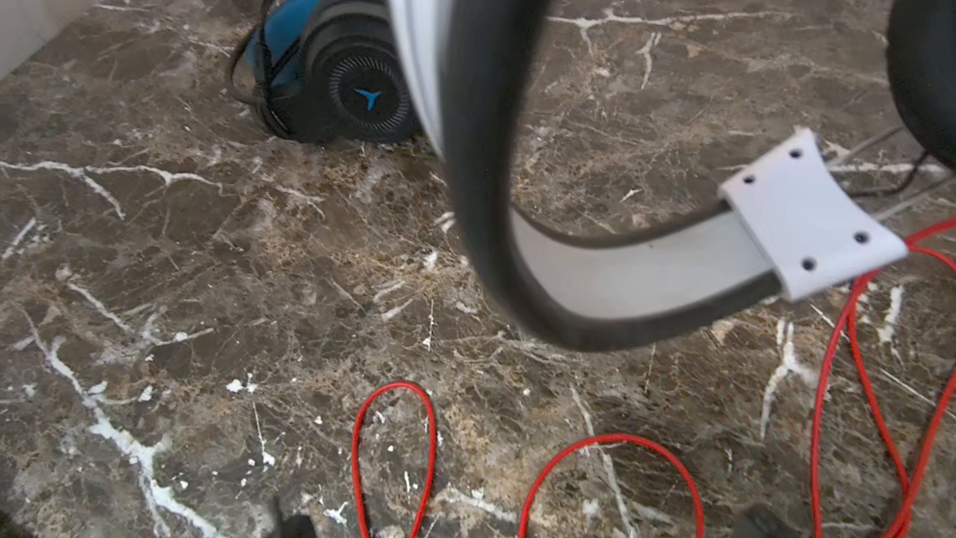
sideways + vertical offset from gripper axis to the black headphones at [323, 57] 137 mm to the left, then 74 mm up
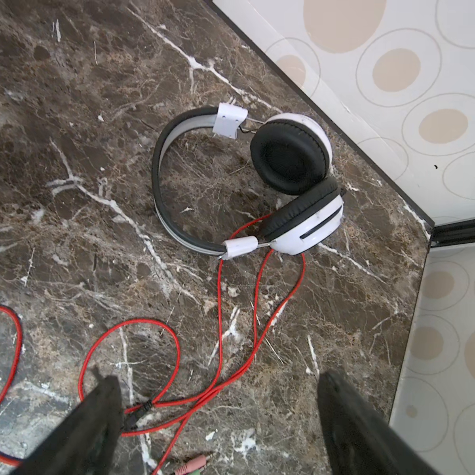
sideways + vertical offset from gripper axis to the white headphones at [291, 151] 85 mm to the right, then 29 mm up
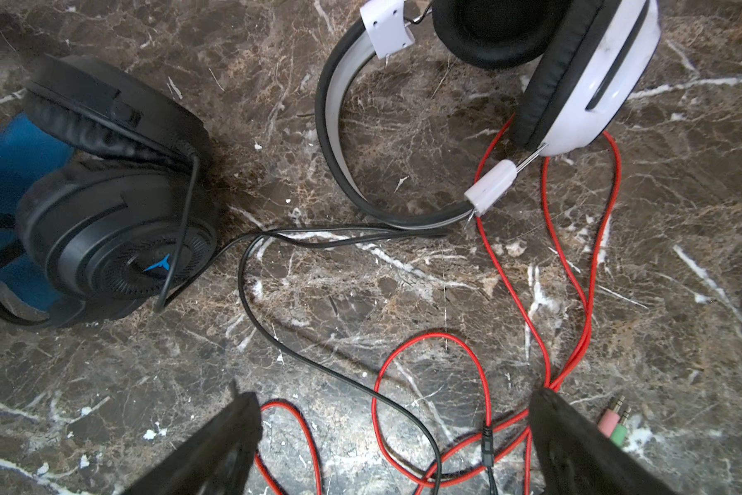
sideways + vertical offset from gripper axis to the black headset at [103, 220] 169 mm to the left, then 27 mm up
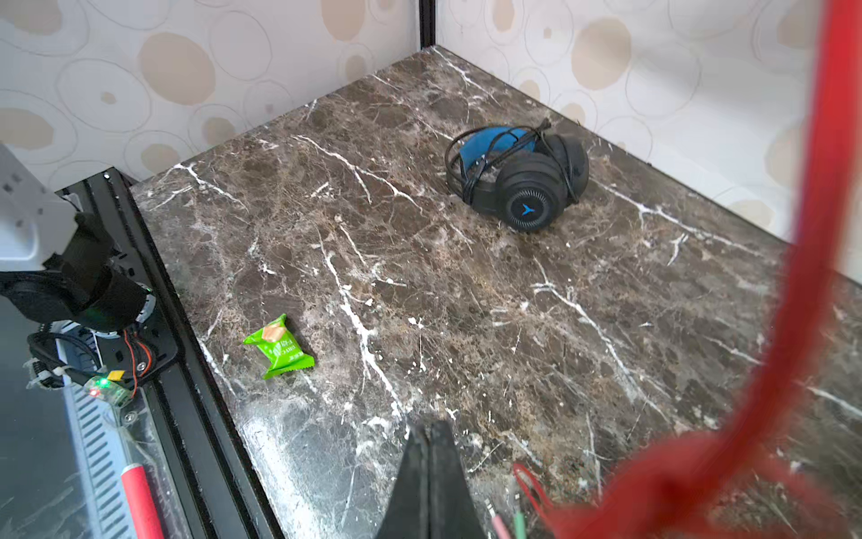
sideways + vertical offset from gripper axis to the black headphones at [543, 178] 147 mm to the right, then 7 mm up
